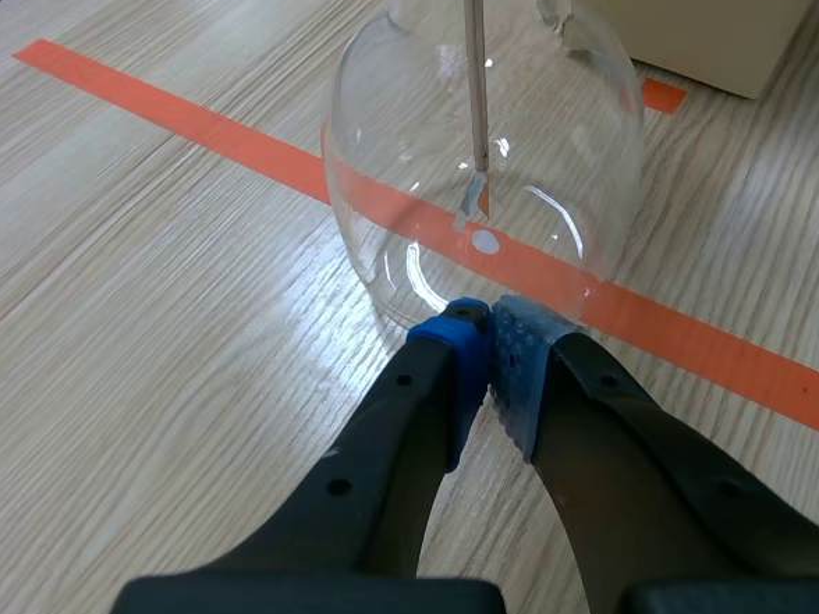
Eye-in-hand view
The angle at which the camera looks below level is 58 deg.
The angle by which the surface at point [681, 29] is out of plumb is 1 deg.
